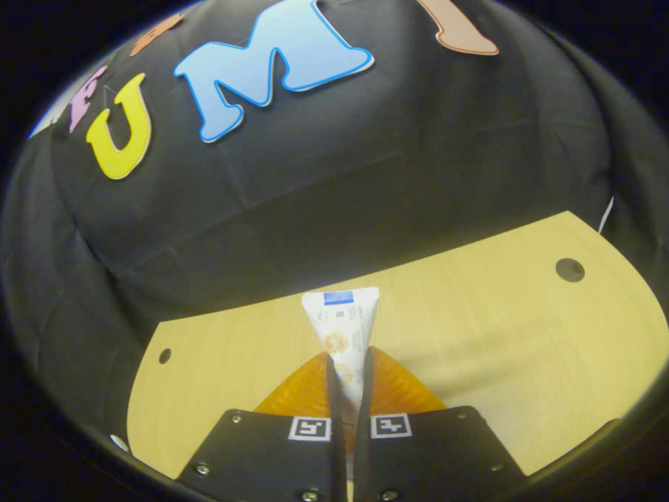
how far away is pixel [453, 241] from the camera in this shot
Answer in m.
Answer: 0.445m
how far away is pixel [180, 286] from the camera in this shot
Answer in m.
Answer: 0.598m
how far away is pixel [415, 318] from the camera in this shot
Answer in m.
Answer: 0.289m
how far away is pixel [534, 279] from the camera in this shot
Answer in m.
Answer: 0.257m
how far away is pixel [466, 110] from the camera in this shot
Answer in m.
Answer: 0.305m
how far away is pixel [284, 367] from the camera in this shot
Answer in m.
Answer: 0.276m
